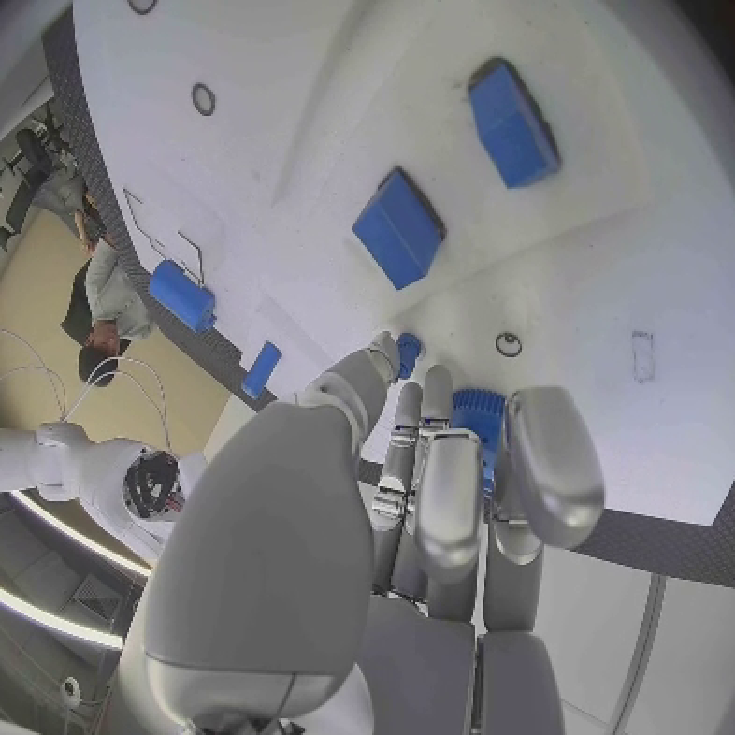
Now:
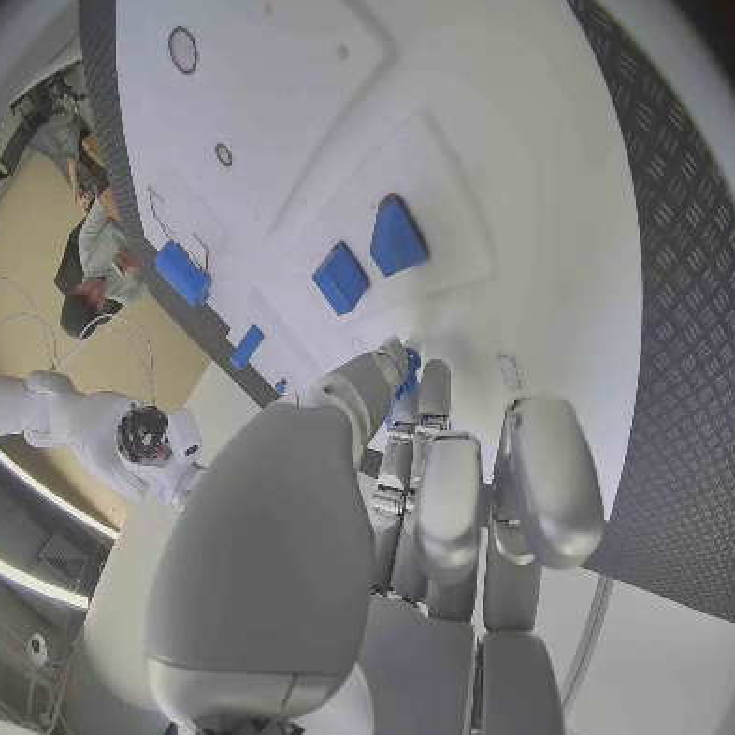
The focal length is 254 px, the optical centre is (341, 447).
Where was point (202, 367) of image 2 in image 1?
[223, 403]
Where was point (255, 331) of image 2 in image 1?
[270, 349]
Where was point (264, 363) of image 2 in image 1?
[284, 386]
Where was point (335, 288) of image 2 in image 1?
[396, 239]
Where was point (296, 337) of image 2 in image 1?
[322, 349]
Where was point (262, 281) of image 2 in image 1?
[273, 280]
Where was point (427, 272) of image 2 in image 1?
[545, 199]
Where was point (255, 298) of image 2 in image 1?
[266, 306]
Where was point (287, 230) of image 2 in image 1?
[301, 190]
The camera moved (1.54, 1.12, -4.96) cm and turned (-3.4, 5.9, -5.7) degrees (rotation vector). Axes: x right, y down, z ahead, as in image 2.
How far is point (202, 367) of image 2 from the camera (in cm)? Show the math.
In image 1: (223, 403)
Lens distortion: too large to triangulate
Estimated depth ≈ 139.2 cm
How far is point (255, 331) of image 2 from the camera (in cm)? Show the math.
In image 1: (270, 349)
Lens distortion: too large to triangulate
Estimated depth ≈ 22.5 cm
